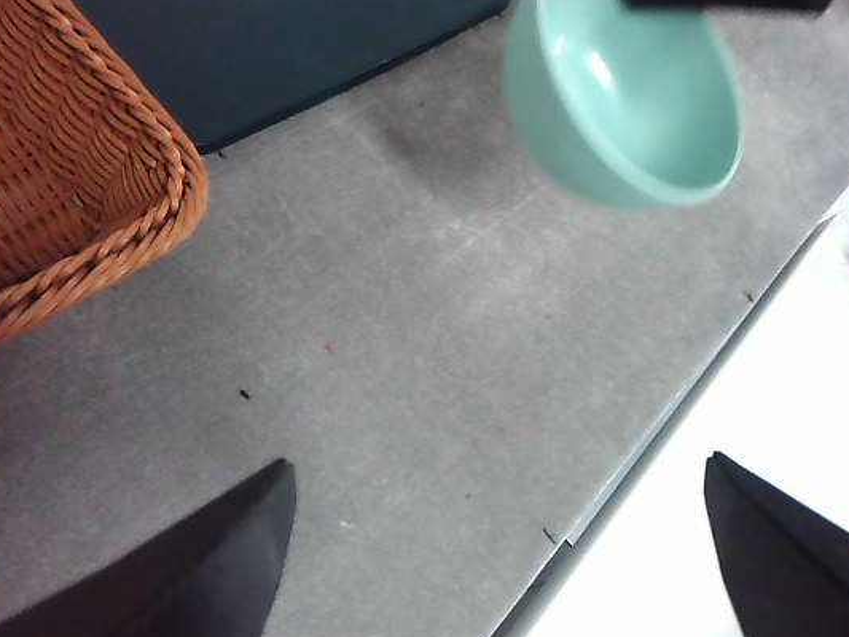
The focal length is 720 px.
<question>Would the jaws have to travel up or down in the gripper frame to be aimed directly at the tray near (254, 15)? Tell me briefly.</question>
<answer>Move the gripper up.</answer>
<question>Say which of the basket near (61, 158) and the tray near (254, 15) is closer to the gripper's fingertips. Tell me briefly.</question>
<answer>It's the basket that's closer.</answer>
